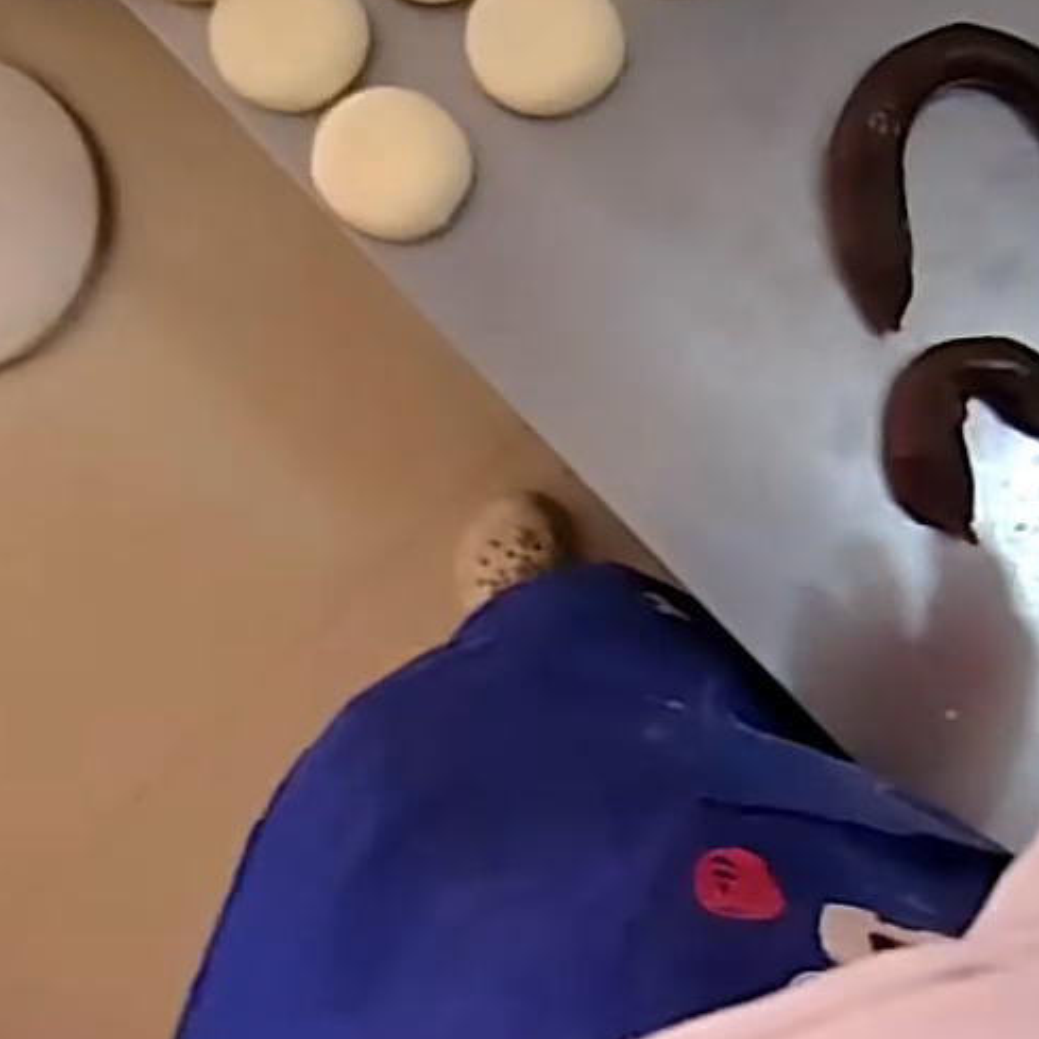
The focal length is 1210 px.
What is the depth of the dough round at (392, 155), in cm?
52.3
